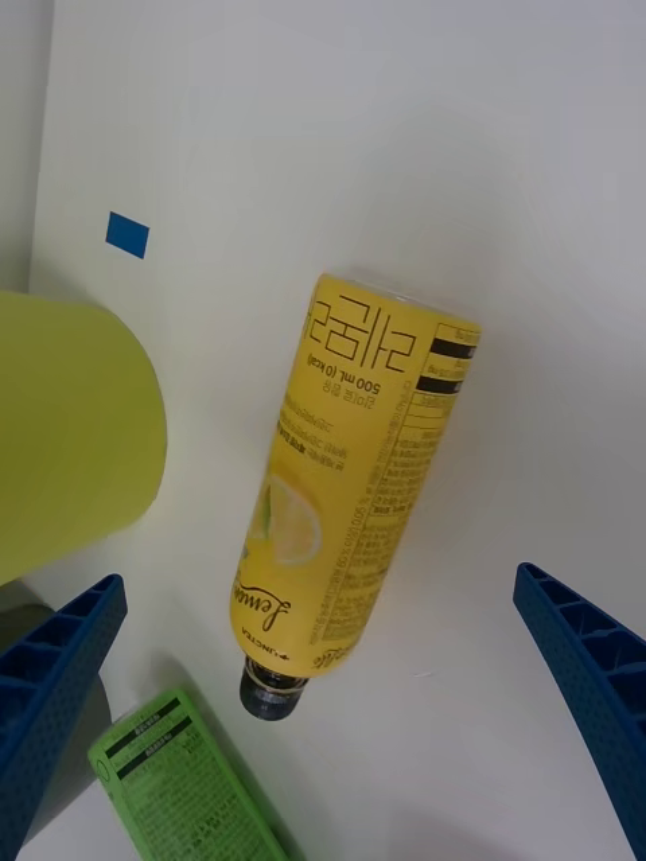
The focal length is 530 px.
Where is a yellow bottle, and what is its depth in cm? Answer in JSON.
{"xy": [353, 484], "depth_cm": 18.9}
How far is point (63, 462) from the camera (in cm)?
26.7
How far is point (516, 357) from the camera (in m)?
0.210
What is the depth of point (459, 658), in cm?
24.0
